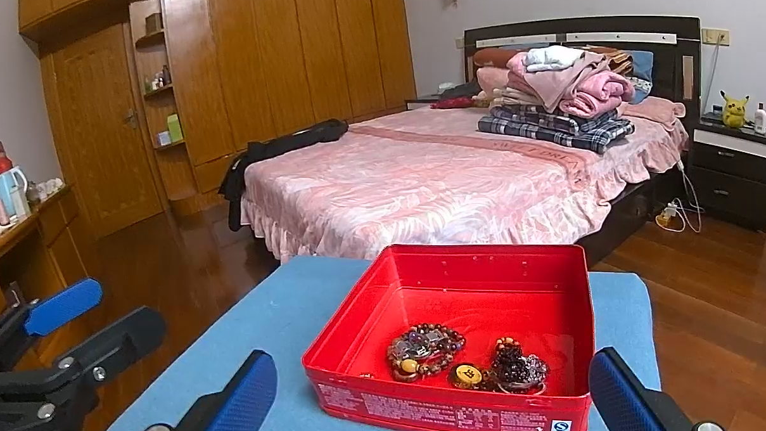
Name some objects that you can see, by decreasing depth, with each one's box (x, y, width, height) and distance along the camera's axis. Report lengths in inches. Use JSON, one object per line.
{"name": "plaid folded blanket", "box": [490, 105, 128, 30], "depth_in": 56.0}
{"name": "yellow pikachu toy", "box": [720, 90, 30, 39], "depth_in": 54.3}
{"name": "plaid folded blanket", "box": [478, 116, 156, 38], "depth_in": 49.8}
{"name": "pink bed", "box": [241, 109, 447, 153], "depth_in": 45.2}
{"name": "beaded bracelet", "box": [387, 323, 79, 60], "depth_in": 15.2}

